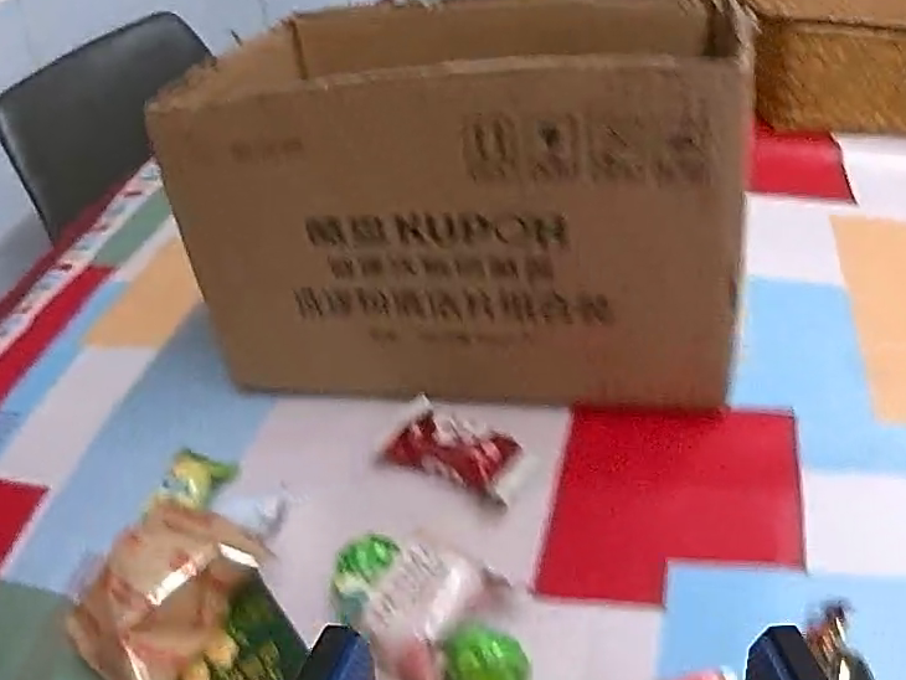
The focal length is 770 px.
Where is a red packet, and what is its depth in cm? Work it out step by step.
Position in the image: (451, 449)
Edge pixels: (396, 426), (525, 481)
Apparent size = √((525 − 396)² + (481 − 426)²) = 140 px
Actual size ≈ 5.6 cm
Depth = focal length × actual size / apparent size = 770 × 5.6 / 140 = 30.8 cm
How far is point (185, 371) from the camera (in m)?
0.371
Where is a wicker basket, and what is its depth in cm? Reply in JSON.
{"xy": [904, 70], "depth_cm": 48.4}
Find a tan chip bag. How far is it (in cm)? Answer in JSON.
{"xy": [163, 590], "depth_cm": 21.8}
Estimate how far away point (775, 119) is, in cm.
52.8
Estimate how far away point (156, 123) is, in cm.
24.8
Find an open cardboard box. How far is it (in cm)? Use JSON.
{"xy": [468, 225], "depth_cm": 26.3}
